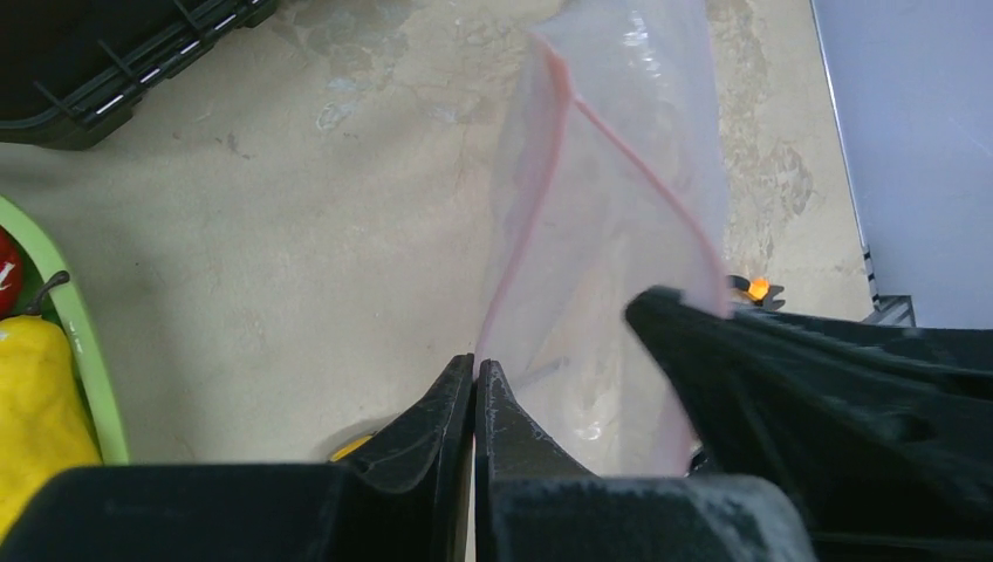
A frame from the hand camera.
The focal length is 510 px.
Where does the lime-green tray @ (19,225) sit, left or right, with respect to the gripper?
Left.
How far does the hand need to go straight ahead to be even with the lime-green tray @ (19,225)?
I'd say 67 mm.
